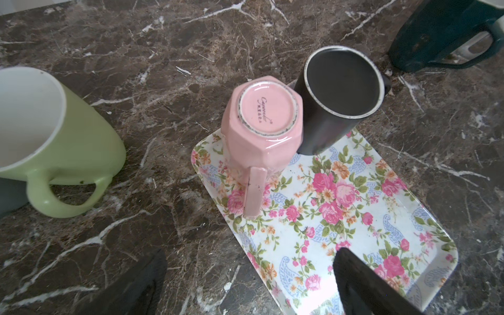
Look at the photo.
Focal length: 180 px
**A person faces the camera. To push the black mug at pixel (342, 87) toward the taller light-green mug at pixel (62, 146), which way should they slide it, their left or right?**
Right

**Should a stitched panorama frame go on the right or left edge to reveal more space on the side of the gripper opposite the taller light-green mug at pixel (62, 146)?**
Right

**If the gripper moved a little to the right in this view, would it get closer to the handle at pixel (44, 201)?**
No

**Suppose the robot picks up the black mug at pixel (342, 87), then the handle. Which way does its hand move between the picks, left or right?**
Left

**Rotating the picture 90 degrees counterclockwise, which would sit farther left, the black mug at pixel (342, 87) or the taller light-green mug at pixel (62, 146)?**
The black mug

**Poking the floral tray at pixel (338, 200) so it moves away from the image's vertical centre line: left or right side?**
Left

